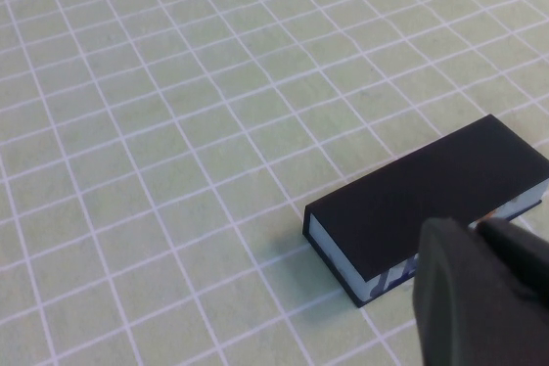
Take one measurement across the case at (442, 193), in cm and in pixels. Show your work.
Actual size: about 17.5 cm
Opposite edges: (325, 261), (528, 144)
Size in pixels = sqrt((528 - 325)^2 + (261 - 144)^2) = 234 px
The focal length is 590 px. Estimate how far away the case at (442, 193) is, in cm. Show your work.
Distance from the camera = focal length * actual size / size in pixels = 590 * 17.5 / 234 = 44.1 cm
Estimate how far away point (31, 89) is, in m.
0.546
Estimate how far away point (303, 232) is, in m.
0.431
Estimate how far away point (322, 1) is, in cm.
62.5
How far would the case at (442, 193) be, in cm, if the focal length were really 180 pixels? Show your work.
Distance from the camera = focal length * actual size / size in pixels = 180 * 17.5 / 234 = 13.5 cm
